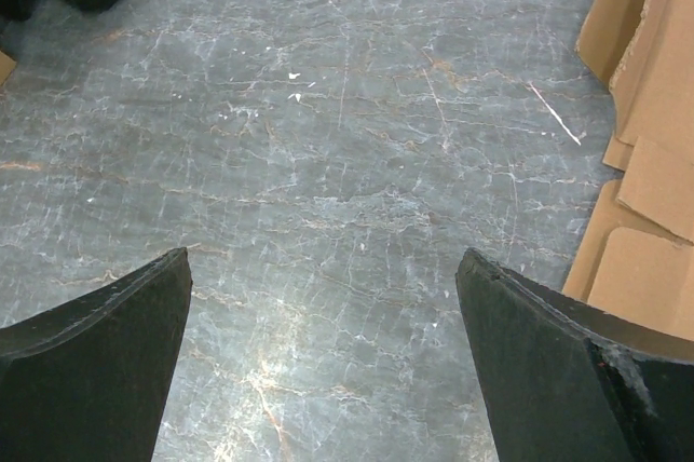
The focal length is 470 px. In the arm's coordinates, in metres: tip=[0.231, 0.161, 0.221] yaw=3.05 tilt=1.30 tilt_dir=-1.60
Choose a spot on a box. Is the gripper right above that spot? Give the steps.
Box: at (681, 259)
Spot straight below the gripper: (390, 338)
Error right in the image ≈ 0.198 m
Error up in the image ≈ 0.043 m
Image right, in the arm's axes = (cos(yaw), sin(yaw)) = (cos(3.05), sin(3.05)) = (-0.996, 0.091)
Image up, in the arm's axes = (-sin(yaw), cos(yaw)) = (-0.091, -0.996)
Move = error right * image right + error up * image up = 0.198 * (-0.996, 0.091) + 0.043 * (-0.091, -0.996) = (-0.201, -0.025) m
Goal = tip + move = (0.231, 0.161) + (-0.201, -0.025) = (0.030, 0.136) m
Length of the move = sqrt((-0.201)^2 + (-0.025)^2) = 0.203 m
Lined up (within 0.02 m)? 0.203 >= 0.02, so no
